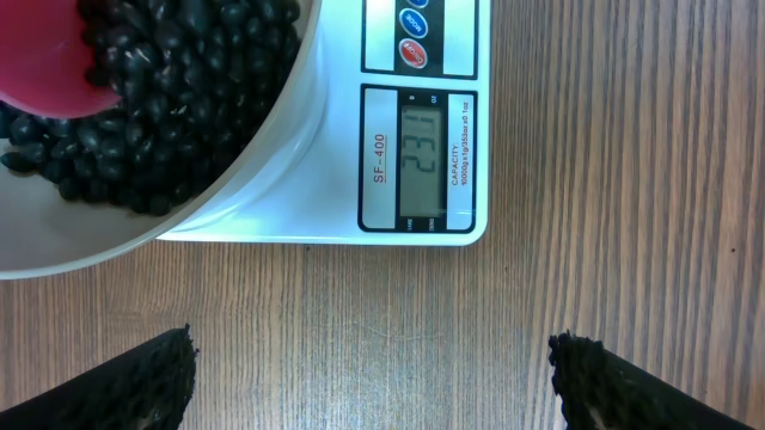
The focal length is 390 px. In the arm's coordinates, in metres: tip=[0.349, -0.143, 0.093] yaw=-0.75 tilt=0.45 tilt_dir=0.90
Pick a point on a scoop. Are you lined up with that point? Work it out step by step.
Scoop: at (46, 55)
Spot straight below the gripper: (389, 281)
Gap right in the image ≈ -0.101 m
Gap up in the image ≈ 0.081 m
Image right, in the arm's axes = (cos(yaw), sin(yaw)) = (cos(-0.75), sin(-0.75)) = (0.732, -0.682)
Image up, in the arm's axes = (-sin(yaw), cos(yaw)) = (0.682, 0.732)
Move = gap right · image right + gap up · image up = -0.101 · (0.732, -0.682) + 0.081 · (0.682, 0.732) = (-0.019, 0.128) m
Target = tip + move = (0.349, -0.143) + (-0.019, 0.128) = (0.330, -0.015) m
Distance to move = √((-0.019)² + 0.128²) = 0.129 m
Lined up (within 0.02 m)? 0.129 ≥ 0.02, so no
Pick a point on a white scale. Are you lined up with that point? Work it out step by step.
White scale: at (386, 184)
Spot straight below the gripper: (389, 281)
Gap right in the image ≈ -0.001 m
Gap up in the image ≈ 0.048 m
Image right, in the arm's axes = (cos(yaw), sin(yaw)) = (cos(-0.75), sin(-0.75)) = (0.732, -0.682)
Image up, in the arm's axes = (-sin(yaw), cos(yaw)) = (0.682, 0.732)
Move = gap right · image right + gap up · image up = -0.001 · (0.732, -0.682) + 0.048 · (0.682, 0.732) = (0.032, 0.036) m
Target = tip + move = (0.349, -0.143) + (0.032, 0.036) = (0.381, -0.107) m
Distance to move = √(0.032² + 0.036²) = 0.048 m
Lined up (within 0.02 m)? 0.048 ≥ 0.02, so no
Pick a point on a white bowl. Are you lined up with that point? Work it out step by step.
White bowl: at (62, 234)
Spot straight below the gripper: (389, 281)
Gap right in the image ≈ -0.107 m
Gap up in the image ≈ 0.026 m
Image right, in the arm's axes = (cos(yaw), sin(yaw)) = (cos(-0.75), sin(-0.75)) = (0.732, -0.682)
Image up, in the arm's axes = (-sin(yaw), cos(yaw)) = (0.682, 0.732)
Move = gap right · image right + gap up · image up = -0.107 · (0.732, -0.682) + 0.026 · (0.682, 0.732) = (-0.061, 0.092) m
Target = tip + move = (0.349, -0.143) + (-0.061, 0.092) = (0.288, -0.051) m
Distance to move = √((-0.061)² + 0.092²) = 0.110 m
Lined up (within 0.02 m)? 0.110 ≥ 0.02, so no
